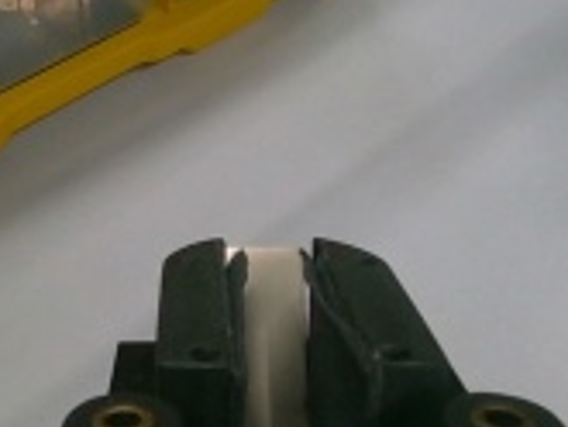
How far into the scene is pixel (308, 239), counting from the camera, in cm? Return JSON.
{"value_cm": 33.2}
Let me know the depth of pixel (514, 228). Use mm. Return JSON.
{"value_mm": 355}
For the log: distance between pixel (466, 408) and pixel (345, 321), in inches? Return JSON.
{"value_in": 0.6}
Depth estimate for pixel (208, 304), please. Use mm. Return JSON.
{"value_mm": 84}
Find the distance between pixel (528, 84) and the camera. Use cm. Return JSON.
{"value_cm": 41.8}
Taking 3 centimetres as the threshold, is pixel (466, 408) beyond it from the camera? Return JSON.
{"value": true}
